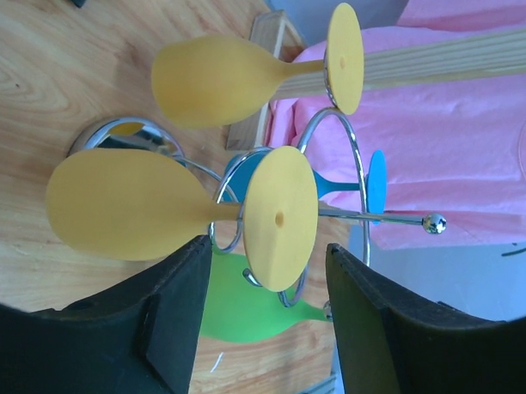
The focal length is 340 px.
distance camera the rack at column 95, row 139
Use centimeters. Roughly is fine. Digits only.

32

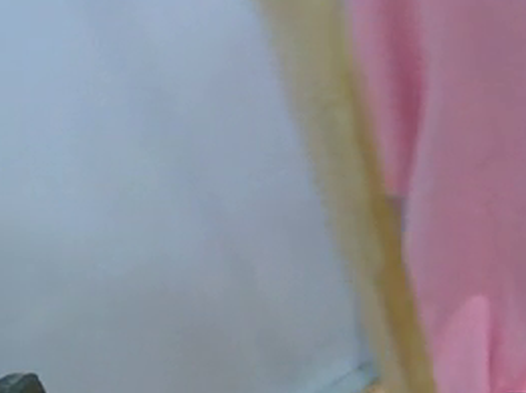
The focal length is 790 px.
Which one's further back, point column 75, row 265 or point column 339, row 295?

point column 339, row 295

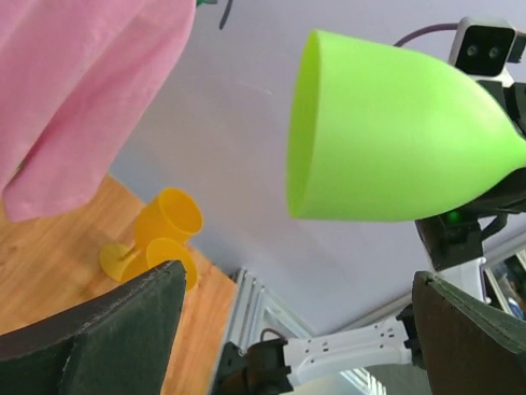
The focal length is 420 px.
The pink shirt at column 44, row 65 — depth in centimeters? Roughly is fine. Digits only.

37

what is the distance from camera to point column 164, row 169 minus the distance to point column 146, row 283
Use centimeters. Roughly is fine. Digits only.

76

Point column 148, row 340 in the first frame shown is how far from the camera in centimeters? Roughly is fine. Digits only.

7

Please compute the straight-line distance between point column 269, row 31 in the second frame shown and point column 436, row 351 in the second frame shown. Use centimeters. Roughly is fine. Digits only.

38

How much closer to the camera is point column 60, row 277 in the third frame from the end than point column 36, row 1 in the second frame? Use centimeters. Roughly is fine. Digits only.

17

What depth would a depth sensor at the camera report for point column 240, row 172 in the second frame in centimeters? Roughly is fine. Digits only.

59

